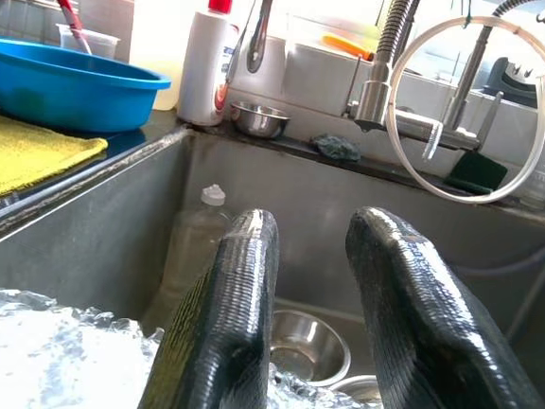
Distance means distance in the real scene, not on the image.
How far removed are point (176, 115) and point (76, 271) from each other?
0.291 metres

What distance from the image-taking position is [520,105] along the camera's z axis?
0.509m

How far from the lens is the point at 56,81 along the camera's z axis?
0.304 metres

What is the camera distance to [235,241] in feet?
0.247

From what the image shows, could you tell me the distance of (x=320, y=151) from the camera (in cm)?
50.8

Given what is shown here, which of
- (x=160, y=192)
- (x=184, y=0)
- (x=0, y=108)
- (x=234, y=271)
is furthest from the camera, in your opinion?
(x=184, y=0)

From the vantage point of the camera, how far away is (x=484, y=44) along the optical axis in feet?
1.481

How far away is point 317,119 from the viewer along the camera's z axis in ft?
1.725

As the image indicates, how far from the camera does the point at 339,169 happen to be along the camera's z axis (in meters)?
0.498

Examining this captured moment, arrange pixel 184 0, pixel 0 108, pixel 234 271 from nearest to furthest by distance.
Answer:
pixel 234 271 < pixel 0 108 < pixel 184 0

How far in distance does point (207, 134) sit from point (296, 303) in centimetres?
27.4

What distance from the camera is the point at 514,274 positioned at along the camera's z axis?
1.724ft

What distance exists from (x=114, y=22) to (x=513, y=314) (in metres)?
0.700

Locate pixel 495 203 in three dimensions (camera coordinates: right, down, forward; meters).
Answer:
(0.306, -0.002, 0.502)

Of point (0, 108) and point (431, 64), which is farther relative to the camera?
point (431, 64)

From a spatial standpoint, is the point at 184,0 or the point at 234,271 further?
the point at 184,0

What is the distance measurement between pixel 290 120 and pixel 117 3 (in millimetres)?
275

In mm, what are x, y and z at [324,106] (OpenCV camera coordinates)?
(72, -137, 519)

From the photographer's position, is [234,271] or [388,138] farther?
[388,138]

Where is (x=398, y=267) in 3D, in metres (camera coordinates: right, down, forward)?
(0.023, 0.011, 0.067)

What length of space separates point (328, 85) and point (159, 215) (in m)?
0.283

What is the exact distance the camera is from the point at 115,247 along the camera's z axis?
13.05 inches

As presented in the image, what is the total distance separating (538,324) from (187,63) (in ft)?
1.929
